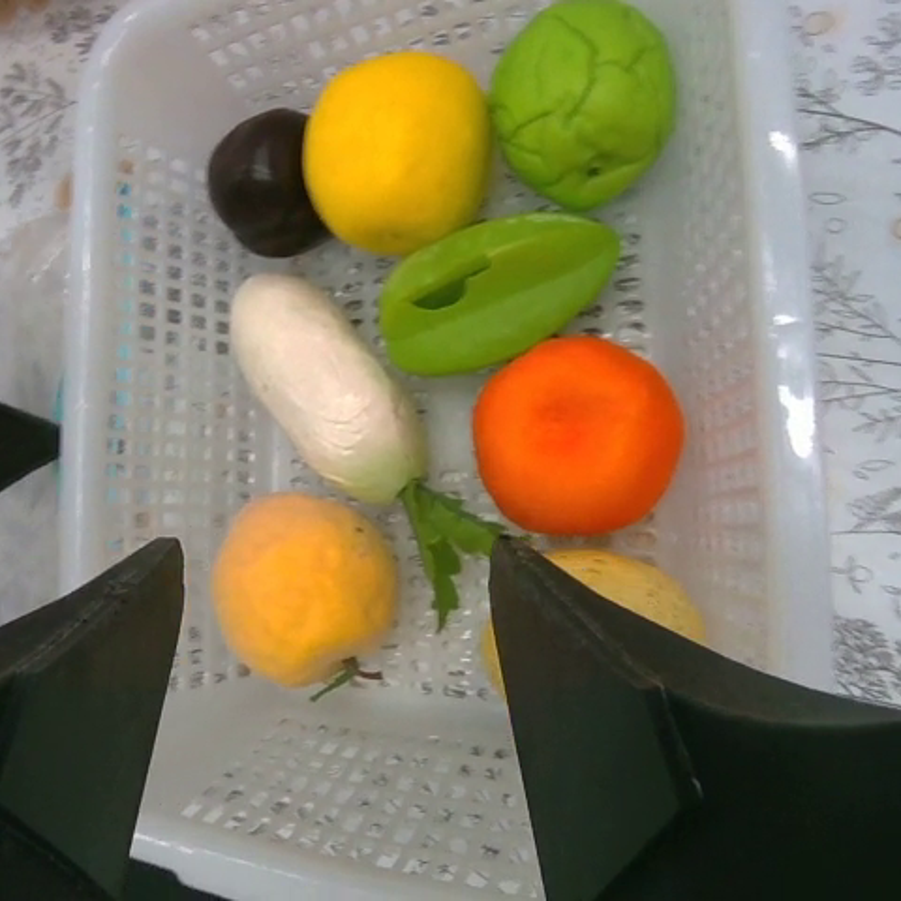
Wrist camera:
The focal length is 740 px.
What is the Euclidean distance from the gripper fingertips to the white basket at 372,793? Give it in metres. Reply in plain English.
From the fingertips, the distance to the white basket at 372,793 comes to 0.173 m.

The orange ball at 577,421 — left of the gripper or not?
No

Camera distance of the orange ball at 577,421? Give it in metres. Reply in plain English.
The orange ball at 577,421 lies at roughly 0.252 m from the camera.

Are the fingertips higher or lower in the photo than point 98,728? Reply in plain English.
In the photo, the fingertips appear higher than point 98,728.

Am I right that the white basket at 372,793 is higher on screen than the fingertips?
No.

